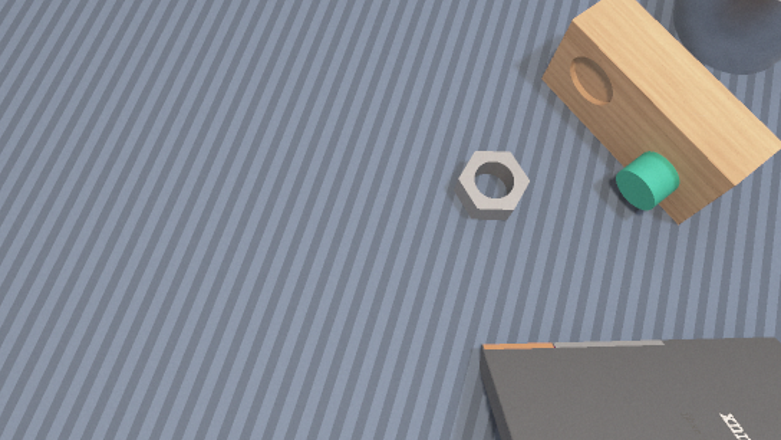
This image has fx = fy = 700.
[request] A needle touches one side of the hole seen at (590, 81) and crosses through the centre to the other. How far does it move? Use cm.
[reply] 4
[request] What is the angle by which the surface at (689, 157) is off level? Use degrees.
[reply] 90
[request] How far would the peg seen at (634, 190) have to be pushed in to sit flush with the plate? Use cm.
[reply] 2
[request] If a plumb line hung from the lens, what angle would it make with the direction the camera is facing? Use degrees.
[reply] 19
